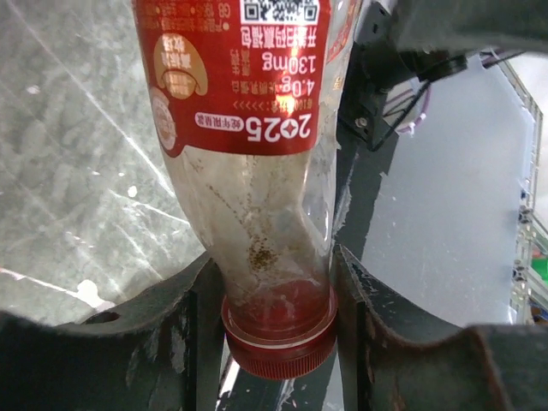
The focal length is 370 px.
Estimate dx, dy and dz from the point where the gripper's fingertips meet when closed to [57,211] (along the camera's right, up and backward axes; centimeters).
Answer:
(-15.5, 1.4, -11.8)

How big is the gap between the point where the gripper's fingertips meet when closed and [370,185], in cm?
32.2

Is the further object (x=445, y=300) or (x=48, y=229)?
(x=445, y=300)

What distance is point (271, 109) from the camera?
79mm

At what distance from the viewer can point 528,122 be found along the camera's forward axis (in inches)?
30.66

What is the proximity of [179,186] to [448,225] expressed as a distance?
0.529 metres

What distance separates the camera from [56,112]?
27.5cm

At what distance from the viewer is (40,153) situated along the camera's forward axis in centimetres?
26.6

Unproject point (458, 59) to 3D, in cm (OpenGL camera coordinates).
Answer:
(19.2, 15.2, -37.0)

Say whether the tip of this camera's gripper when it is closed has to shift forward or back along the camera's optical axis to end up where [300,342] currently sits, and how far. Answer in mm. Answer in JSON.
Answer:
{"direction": "back", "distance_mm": 33}

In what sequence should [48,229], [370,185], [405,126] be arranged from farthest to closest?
[405,126], [370,185], [48,229]

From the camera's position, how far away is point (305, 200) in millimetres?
95

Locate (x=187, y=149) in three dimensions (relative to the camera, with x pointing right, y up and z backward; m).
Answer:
(-0.020, 0.013, -0.087)

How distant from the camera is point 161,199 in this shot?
309 mm

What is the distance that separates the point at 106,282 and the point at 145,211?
0.060 metres

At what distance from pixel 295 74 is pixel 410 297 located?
1.485 ft

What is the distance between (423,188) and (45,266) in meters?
0.451

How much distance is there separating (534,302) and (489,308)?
0.205 metres

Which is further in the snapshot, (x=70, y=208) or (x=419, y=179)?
(x=419, y=179)

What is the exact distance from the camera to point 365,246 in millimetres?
430

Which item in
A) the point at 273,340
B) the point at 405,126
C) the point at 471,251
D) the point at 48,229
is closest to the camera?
the point at 273,340

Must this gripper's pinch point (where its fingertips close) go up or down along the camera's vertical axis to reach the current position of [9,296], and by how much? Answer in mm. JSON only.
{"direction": "down", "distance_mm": 40}

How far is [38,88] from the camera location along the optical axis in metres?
0.270

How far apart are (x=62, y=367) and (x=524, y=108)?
0.954 meters

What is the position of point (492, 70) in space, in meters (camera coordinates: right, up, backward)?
(0.434, 0.268, -0.700)

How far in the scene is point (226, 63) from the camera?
0.241ft

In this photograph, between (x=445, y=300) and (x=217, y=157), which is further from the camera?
(x=445, y=300)
